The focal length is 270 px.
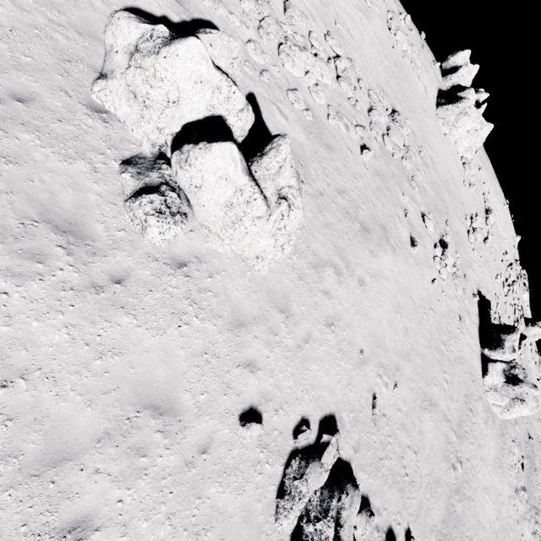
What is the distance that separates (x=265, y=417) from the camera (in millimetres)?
7258

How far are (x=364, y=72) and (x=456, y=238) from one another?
45.9ft

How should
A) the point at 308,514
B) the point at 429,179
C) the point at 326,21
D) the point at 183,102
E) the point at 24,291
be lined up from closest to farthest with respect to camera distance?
the point at 24,291
the point at 183,102
the point at 308,514
the point at 326,21
the point at 429,179

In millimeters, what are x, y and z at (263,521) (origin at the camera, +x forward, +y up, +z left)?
(6488, -6012, 172)

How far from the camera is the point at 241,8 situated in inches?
439

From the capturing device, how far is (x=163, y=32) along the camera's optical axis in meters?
6.01

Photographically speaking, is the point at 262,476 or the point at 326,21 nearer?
the point at 262,476

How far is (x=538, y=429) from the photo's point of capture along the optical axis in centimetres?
2981

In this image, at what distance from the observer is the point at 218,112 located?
688cm

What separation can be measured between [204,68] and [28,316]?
609 centimetres

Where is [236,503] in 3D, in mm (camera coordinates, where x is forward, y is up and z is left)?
(6191, -5330, 784)

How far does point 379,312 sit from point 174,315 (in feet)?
30.5

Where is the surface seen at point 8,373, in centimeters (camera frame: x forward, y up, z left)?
(435, -165, 422)

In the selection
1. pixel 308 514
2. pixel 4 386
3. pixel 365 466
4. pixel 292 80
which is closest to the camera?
pixel 4 386

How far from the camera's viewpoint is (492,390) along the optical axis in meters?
18.9

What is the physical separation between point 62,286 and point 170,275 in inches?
80.9

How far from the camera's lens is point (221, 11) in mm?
10195

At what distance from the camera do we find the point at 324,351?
9.32 meters

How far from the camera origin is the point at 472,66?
26.4 meters

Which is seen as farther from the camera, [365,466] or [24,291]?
[365,466]

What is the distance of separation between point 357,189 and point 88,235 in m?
11.7

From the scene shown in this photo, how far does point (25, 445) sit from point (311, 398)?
6745 millimetres

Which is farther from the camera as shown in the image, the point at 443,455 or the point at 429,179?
the point at 429,179
